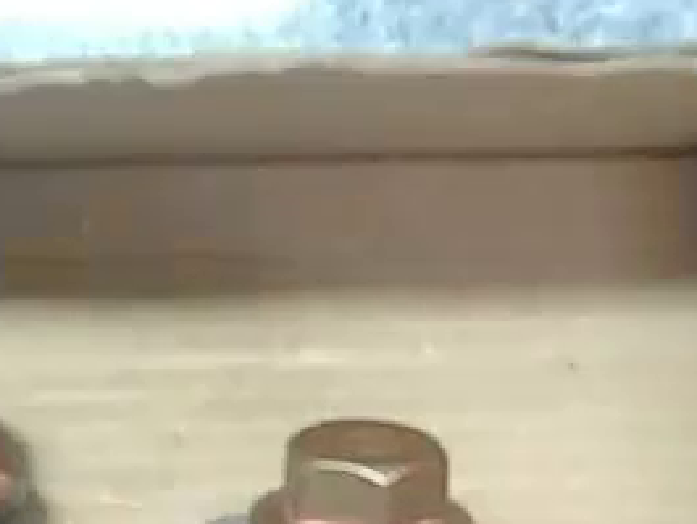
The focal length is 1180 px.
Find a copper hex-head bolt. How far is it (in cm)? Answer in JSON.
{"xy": [364, 509], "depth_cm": 10.7}
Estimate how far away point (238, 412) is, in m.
0.138
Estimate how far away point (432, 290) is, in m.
0.137
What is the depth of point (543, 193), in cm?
13.7
